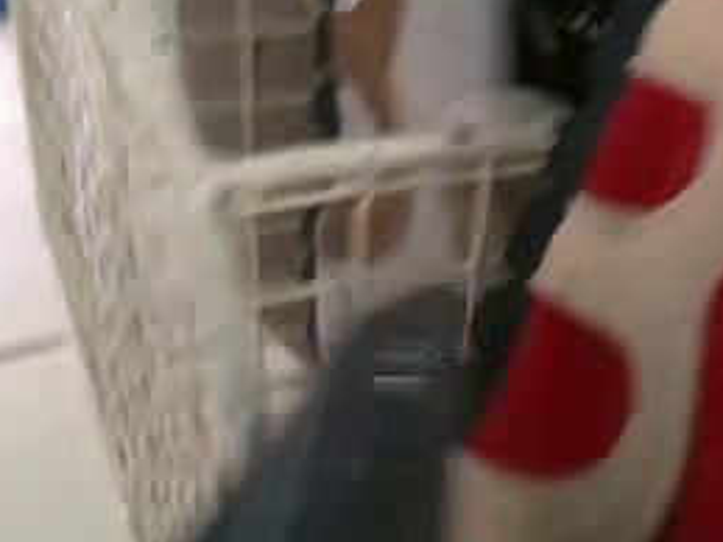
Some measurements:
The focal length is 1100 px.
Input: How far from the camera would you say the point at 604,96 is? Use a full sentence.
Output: The point at 604,96 lies at roughly 0.093 m from the camera.
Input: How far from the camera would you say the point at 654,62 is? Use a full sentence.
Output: The point at 654,62 lies at roughly 0.084 m from the camera.
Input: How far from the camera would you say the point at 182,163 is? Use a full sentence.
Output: The point at 182,163 lies at roughly 0.097 m from the camera.
